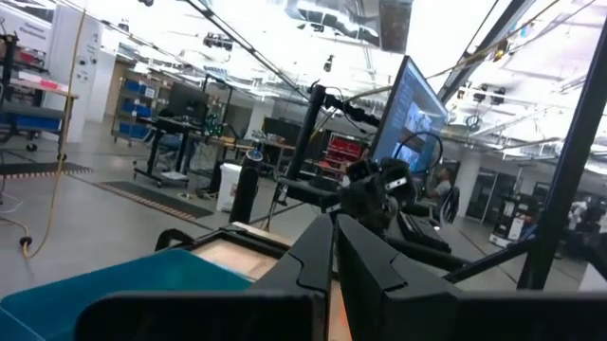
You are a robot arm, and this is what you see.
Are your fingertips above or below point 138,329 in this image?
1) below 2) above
2
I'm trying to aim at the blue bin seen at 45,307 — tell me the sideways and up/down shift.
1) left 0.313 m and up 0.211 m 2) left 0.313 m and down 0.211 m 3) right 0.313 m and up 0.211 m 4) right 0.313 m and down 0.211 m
2
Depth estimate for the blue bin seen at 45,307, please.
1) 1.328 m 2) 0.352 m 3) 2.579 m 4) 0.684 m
2
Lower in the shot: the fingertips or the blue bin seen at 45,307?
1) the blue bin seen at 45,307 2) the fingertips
1
